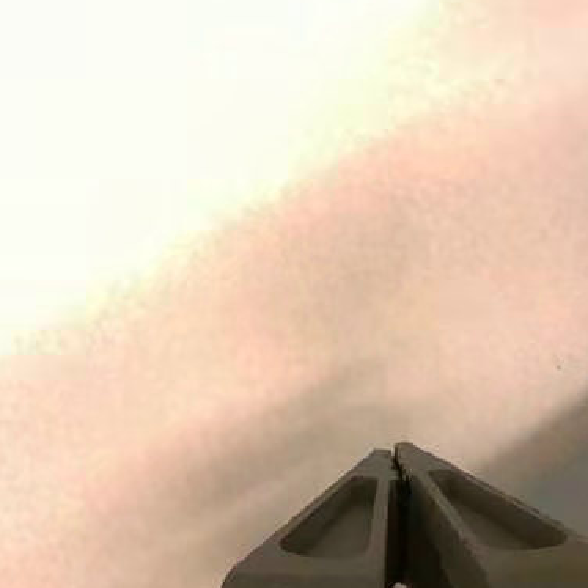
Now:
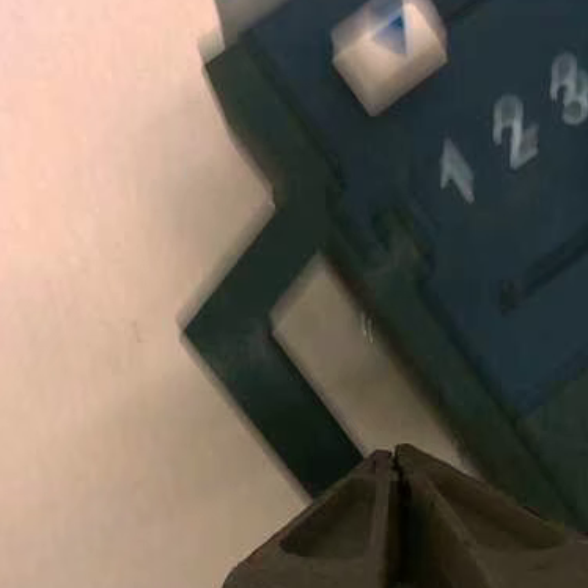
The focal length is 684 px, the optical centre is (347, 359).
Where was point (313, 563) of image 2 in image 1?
on the gripper
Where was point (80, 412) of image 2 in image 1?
out of view
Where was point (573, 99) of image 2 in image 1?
out of view
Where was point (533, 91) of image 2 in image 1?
out of view
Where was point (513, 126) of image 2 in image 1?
out of view
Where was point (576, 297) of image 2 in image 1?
out of view
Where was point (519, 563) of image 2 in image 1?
on the gripper
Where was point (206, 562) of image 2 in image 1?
out of view
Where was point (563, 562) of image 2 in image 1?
on the gripper
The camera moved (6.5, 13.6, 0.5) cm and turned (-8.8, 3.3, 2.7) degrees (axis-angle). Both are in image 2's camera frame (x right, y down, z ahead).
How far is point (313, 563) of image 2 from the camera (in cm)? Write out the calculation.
Same point in image 1: it moves with the camera, so can't triangulate
Estimated depth ≈ 8.6 cm
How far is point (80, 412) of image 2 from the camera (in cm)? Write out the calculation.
Same point in image 1: out of view, so can't triangulate
Estimated depth ≈ 22.0 cm
